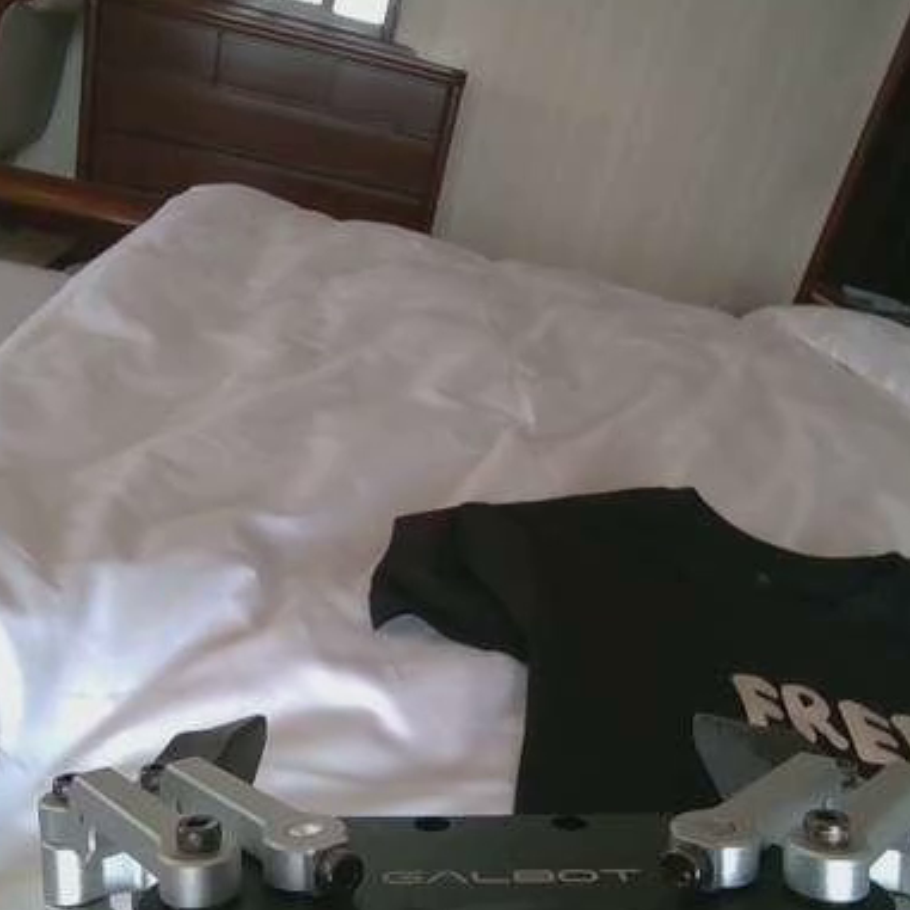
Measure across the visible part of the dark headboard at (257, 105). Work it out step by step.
Actual size ≈ 114.6 cm
Opposite edges: (84, 82), (453, 131)
Size in the image = √((453 - 84)² + (131 - 82)²) = 372 px
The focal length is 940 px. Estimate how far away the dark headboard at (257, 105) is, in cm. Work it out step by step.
Distance = focal length × actual size / size in the image = 940 × 114.6 / 372 = 289.6 cm
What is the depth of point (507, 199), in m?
3.559
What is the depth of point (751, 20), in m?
3.341
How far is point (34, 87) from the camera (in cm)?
287.0
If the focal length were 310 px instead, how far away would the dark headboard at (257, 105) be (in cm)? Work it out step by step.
Distance = focal length × actual size / size in the image = 310 × 114.6 / 372 = 95.5 cm
